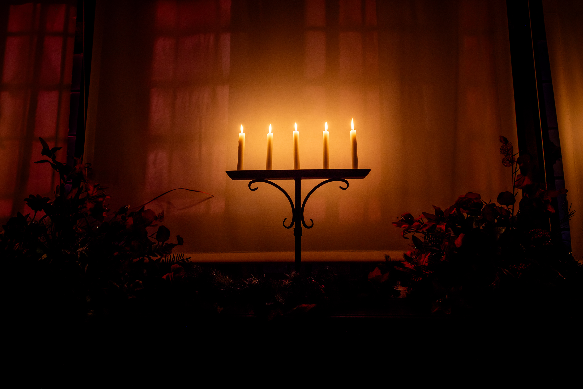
What is the Euclidean distance between the black metal candle holder at pixel (x=298, y=180) and the vertical metal bar at pixel (x=298, y=225)? 18 centimeters
What's the camera's distance to the lit candle at pixel (x=354, y=146)? 143 centimeters
At what distance from the camera does the black metal candle holder at pixel (x=298, y=180) appear? 146 centimeters
From where this photo was taken, how far away is the wrought iron scrollwork at pixel (x=303, y=202)? 147 centimeters
Is pixel (x=39, y=2) located more distant from the camera compared to the vertical metal bar at pixel (x=298, y=225)? Yes
Camera-to-pixel (x=532, y=142) range? 162 centimeters
